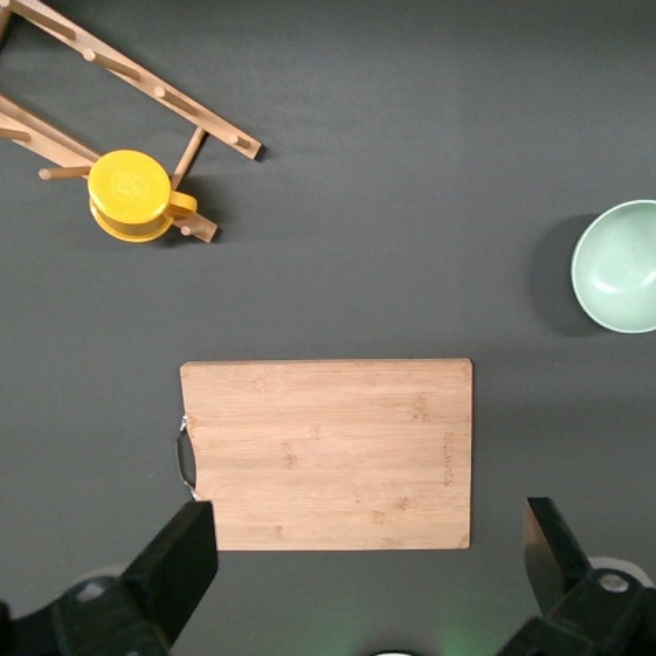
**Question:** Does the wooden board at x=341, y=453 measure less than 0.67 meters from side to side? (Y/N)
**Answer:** Y

